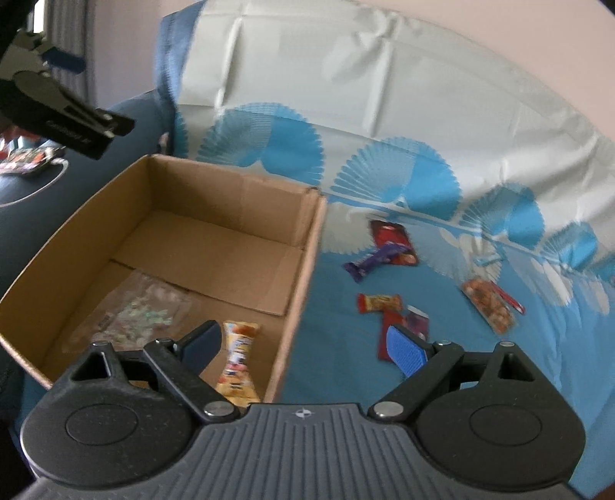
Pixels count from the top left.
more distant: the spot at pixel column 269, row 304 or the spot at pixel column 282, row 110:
spot at pixel column 282, row 110
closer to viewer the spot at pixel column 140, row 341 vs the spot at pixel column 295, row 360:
spot at pixel column 140, row 341
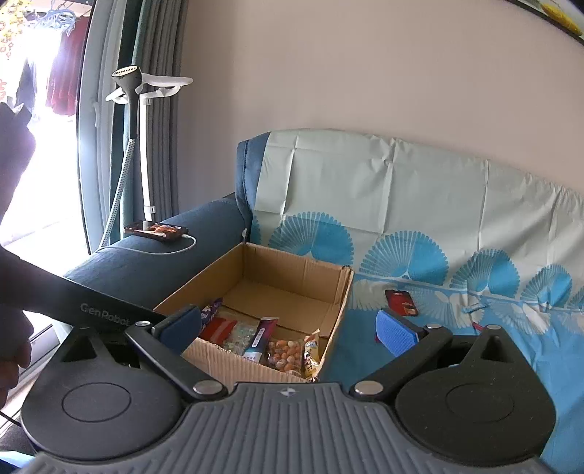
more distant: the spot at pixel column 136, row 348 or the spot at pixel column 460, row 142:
spot at pixel column 460, row 142
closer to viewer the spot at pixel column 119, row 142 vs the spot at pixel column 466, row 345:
spot at pixel column 466, row 345
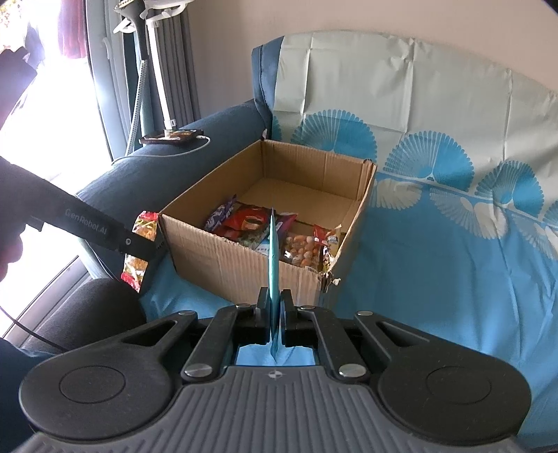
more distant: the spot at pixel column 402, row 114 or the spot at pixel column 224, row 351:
spot at pixel column 402, row 114
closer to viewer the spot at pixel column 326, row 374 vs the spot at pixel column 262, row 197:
spot at pixel column 326, row 374
